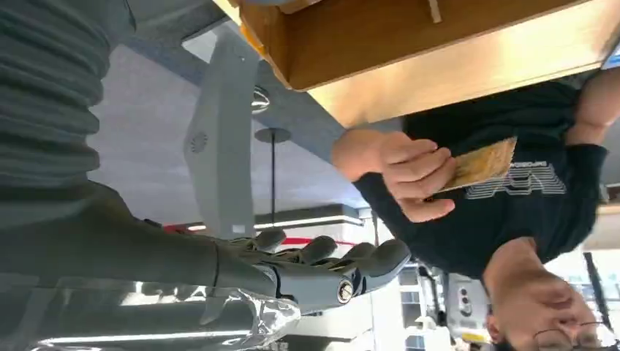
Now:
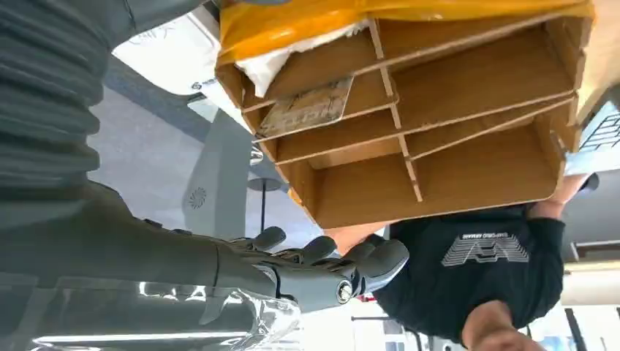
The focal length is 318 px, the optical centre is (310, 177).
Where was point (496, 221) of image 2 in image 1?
[533, 148]
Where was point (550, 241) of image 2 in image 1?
[590, 170]
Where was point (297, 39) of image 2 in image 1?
out of view
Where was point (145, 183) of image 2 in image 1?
[151, 138]
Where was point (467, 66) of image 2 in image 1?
out of view
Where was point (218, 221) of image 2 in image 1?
[222, 171]
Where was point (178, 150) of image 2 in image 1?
[180, 100]
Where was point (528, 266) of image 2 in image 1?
[563, 200]
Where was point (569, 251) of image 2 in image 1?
[600, 193]
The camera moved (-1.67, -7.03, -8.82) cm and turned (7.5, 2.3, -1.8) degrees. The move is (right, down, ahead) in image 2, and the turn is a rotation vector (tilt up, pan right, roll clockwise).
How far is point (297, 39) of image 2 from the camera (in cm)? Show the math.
Match in image 1: out of view, so can't triangulate
Depth by eye ≈ 18.7 cm
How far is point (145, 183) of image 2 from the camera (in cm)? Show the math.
Match in image 1: (151, 138)
Lens distortion: small
Without the rotation = (151, 138) rotated by (-7.5, -2.3, 1.8) degrees = (137, 174)
Disparity in y = 174 − 183 = -9 px, too small to triangulate
Depth by eye ≈ 252.4 cm
